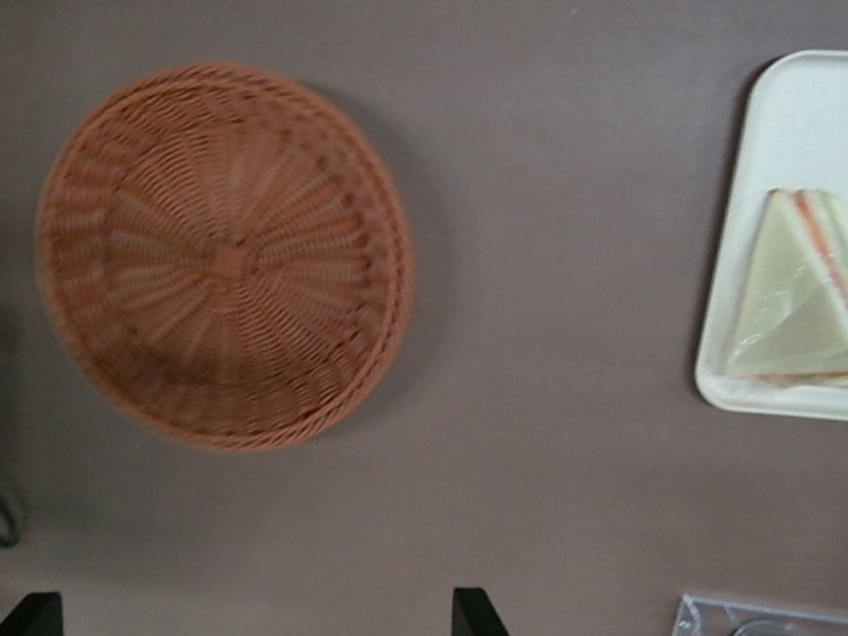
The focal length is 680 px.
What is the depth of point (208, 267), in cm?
54.8
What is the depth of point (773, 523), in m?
0.56
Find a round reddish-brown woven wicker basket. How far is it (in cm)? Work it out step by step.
Location: (227, 257)
Endpoints: (88, 118), (364, 394)
Apparent span = √((364 - 88)² + (394 - 118)²) = 390 px
Real span ≈ 28.8 cm
Depth = focal length × real span / apparent span = 680 × 28.8 / 390 = 50.2 cm
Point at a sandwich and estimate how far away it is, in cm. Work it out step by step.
Location: (814, 321)
Endpoints: (814, 381), (819, 190)
Apparent span = √((819 - 814)² + (381 - 190)²) = 191 px
Real span ≈ 14.4 cm
Depth = focal length × real span / apparent span = 680 × 14.4 / 191 = 51.3 cm
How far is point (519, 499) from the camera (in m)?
0.58
